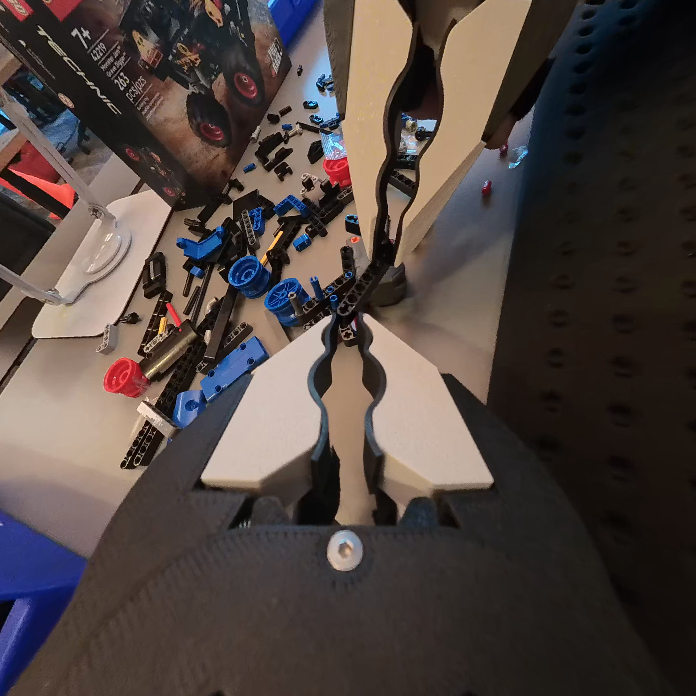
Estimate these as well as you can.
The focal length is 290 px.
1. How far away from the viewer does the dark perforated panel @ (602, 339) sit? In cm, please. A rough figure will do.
Approximately 13 cm.
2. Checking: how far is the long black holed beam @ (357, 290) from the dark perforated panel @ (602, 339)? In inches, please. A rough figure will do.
~5 in
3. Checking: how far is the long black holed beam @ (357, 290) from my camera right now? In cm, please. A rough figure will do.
15 cm or so.
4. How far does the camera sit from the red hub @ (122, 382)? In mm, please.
Looks like 249 mm.
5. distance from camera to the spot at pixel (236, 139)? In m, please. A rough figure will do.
Roughly 0.35 m from the viewpoint.
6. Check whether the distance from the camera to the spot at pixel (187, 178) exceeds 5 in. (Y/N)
Y
